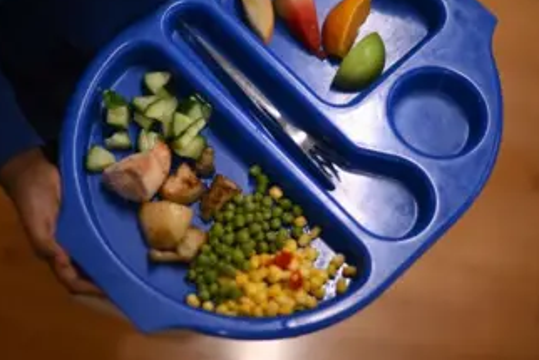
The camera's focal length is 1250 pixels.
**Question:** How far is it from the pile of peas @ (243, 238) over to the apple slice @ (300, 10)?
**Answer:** Around 18.3 cm

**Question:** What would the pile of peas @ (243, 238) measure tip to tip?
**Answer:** Around 9.9 cm

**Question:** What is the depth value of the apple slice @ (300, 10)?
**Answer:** Around 96.9 cm

